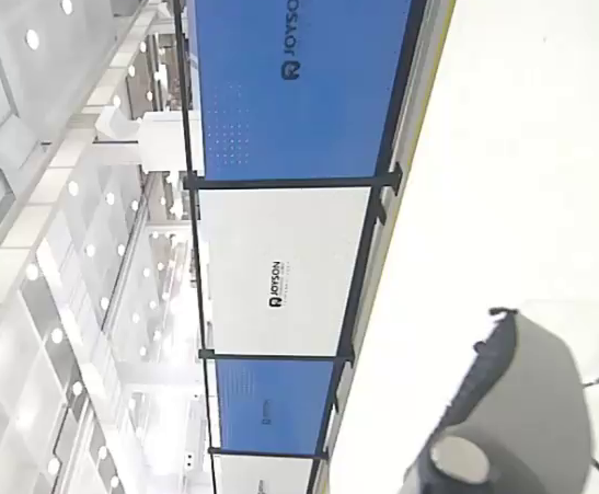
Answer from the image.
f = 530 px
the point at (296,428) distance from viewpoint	3.85 metres
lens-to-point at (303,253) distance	2.92 metres
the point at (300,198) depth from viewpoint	2.73 metres
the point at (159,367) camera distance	5.87 metres
